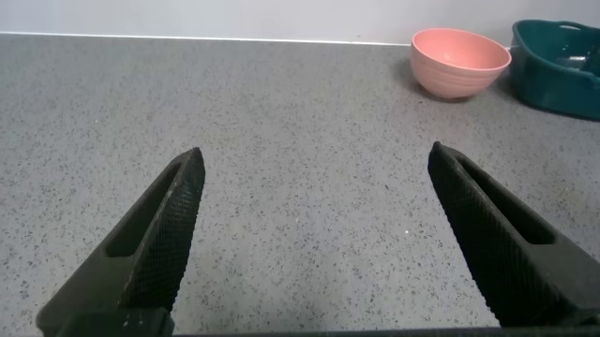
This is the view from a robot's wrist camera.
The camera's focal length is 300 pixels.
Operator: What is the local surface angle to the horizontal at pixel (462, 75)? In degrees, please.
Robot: around 71°
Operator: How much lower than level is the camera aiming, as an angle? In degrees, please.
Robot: around 46°
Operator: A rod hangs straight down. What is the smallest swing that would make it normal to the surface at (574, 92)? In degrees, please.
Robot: around 68°
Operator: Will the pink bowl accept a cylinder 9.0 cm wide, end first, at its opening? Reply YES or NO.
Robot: YES
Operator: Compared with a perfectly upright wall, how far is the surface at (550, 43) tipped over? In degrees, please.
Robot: around 23°
